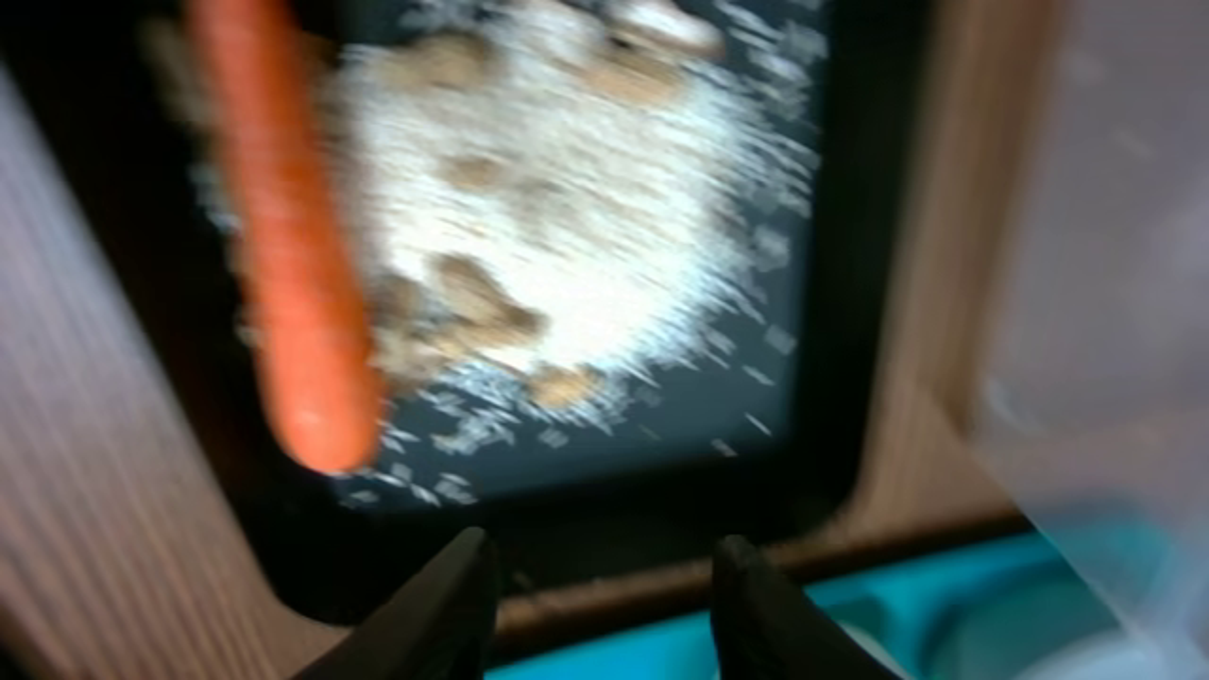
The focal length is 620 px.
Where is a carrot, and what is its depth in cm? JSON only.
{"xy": [322, 384], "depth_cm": 16.1}
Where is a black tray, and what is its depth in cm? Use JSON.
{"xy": [618, 520], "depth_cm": 23.2}
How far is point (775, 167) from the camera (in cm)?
18.1
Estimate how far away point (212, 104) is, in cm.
13.9
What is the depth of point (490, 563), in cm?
9.1
